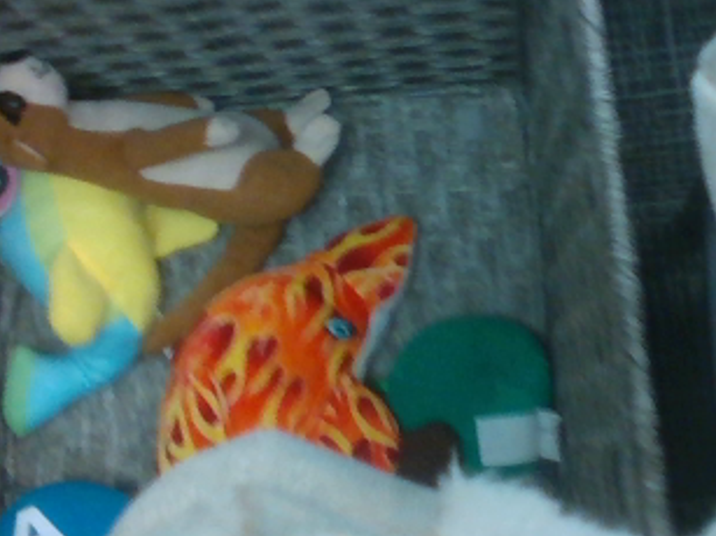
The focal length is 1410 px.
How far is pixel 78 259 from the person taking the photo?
0.865m

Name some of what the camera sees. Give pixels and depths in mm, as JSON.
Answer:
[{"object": "red-and-orange patterned plush", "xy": [281, 357], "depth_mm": 823}]

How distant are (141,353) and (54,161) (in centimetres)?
14.0

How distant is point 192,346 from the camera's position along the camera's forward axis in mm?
830

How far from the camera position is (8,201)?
877mm

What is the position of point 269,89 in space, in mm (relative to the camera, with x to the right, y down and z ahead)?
(-55, -111, 881)

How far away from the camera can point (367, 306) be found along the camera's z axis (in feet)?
2.779

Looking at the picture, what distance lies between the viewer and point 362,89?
887mm

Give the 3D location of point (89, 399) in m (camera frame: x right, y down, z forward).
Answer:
(-0.169, 0.083, 0.914)

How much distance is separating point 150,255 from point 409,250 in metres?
0.163

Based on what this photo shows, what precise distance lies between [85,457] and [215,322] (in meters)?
0.150

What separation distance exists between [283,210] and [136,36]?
0.142m

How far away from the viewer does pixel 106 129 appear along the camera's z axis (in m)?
0.833

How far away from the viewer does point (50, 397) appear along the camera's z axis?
901 millimetres

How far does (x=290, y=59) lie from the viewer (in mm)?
826
